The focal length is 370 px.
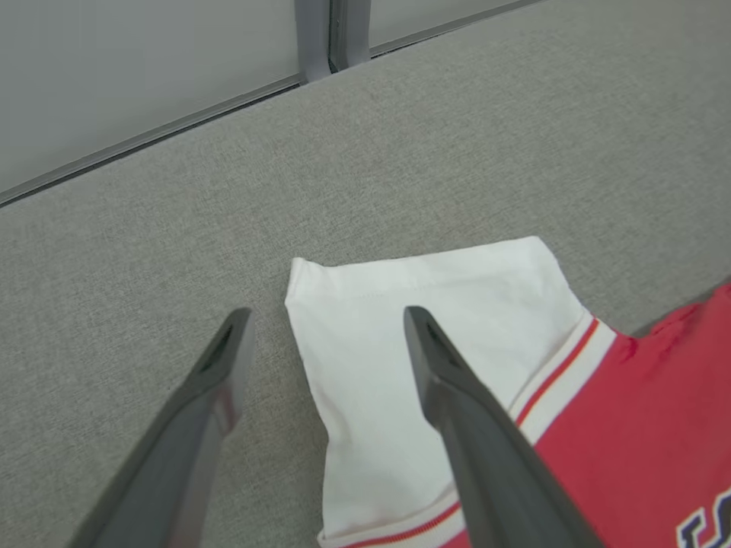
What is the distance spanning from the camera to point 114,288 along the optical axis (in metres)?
0.179

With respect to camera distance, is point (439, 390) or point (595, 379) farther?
point (595, 379)

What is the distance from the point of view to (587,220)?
0.676 feet

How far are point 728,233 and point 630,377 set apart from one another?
11.3 cm

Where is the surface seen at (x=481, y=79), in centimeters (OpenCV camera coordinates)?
(7.3, -12.3, 24.5)

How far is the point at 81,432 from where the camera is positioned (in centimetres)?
15.3

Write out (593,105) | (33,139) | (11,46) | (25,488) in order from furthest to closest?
(33,139)
(11,46)
(593,105)
(25,488)

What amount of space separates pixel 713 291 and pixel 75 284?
0.329 metres

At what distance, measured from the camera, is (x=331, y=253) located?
0.191 metres

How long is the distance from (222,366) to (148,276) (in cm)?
12.5

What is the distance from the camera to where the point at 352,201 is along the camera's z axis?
203 millimetres

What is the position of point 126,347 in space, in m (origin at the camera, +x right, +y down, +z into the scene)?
(-0.114, 0.035, 0.168)

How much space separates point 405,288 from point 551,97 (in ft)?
0.530

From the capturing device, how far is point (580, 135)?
8.97 inches

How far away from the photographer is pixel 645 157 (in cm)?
22.5

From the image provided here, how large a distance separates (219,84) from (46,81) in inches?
8.28

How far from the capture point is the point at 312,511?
149 millimetres

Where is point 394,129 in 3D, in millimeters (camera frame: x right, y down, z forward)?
(17, -85, 225)

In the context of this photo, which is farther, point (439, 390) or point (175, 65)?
point (175, 65)

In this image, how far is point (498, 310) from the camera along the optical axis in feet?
0.581

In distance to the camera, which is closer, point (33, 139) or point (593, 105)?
point (593, 105)

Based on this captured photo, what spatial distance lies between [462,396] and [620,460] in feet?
0.448

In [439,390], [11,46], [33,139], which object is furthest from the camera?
[33,139]
